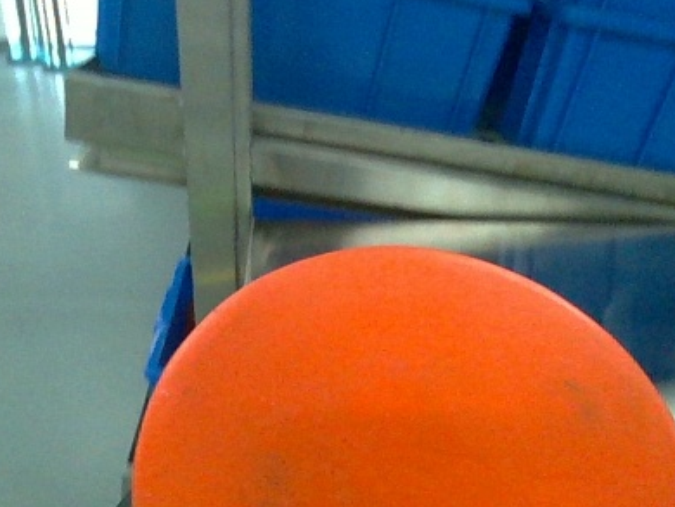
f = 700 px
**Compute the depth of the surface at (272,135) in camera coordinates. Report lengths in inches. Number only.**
29.1

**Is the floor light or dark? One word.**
Light

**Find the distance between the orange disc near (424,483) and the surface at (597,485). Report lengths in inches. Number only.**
0.6

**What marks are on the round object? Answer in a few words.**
Faint dark smudges

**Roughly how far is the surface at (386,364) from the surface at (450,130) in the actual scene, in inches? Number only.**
31.3

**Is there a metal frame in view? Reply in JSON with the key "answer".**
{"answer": "yes"}

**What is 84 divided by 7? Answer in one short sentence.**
84 divided by 7 is 12.

